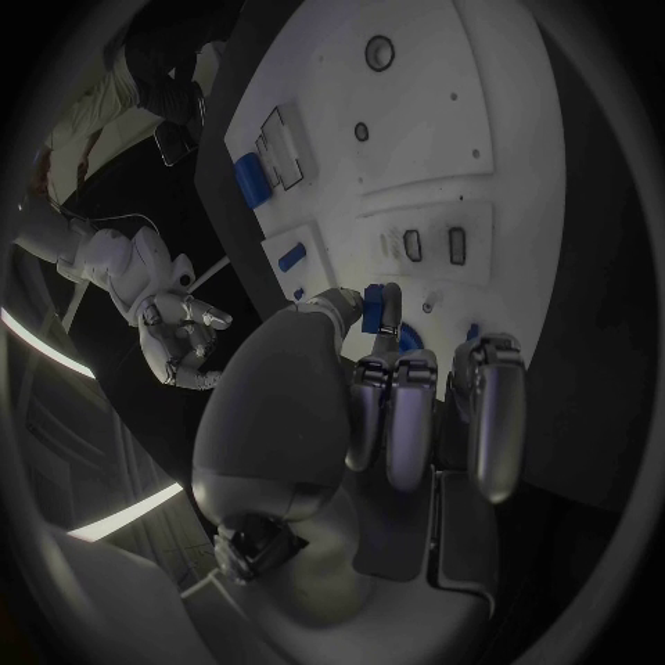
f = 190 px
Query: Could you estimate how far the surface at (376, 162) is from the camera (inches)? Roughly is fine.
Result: 5 in.
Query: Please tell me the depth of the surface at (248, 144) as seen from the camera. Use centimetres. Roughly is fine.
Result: 20 cm.
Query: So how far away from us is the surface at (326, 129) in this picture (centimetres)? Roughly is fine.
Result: 13 cm.
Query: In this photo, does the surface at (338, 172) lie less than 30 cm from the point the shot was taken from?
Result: Yes.
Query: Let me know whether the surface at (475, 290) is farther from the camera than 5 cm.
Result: Yes.
